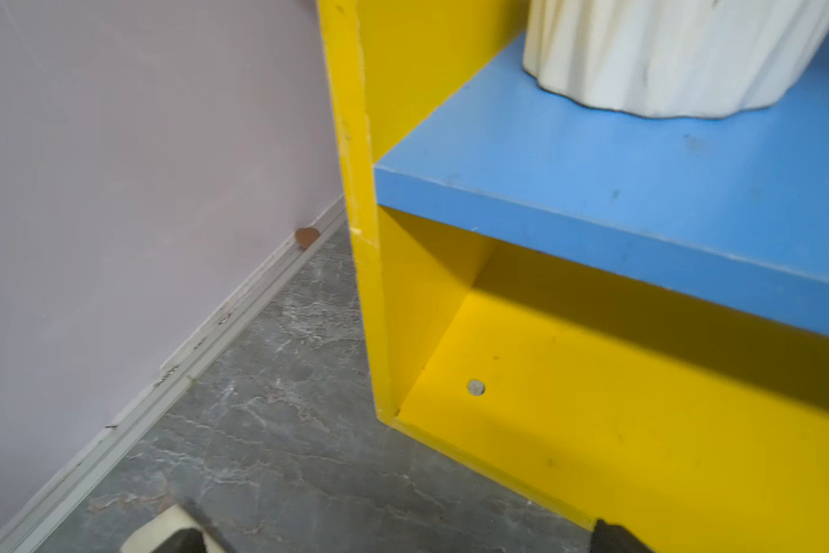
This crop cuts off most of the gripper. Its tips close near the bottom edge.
* **sideways and up-down end effector shift to the white pot at <680, 46> (centimeters; positive means right and up):** [+8.4, +10.3]
* **fingertips to the rack at <680, 467> (centimeters):** 16.6
* **the white pot at <680, 46> camera depth (centimeters):** 11.5
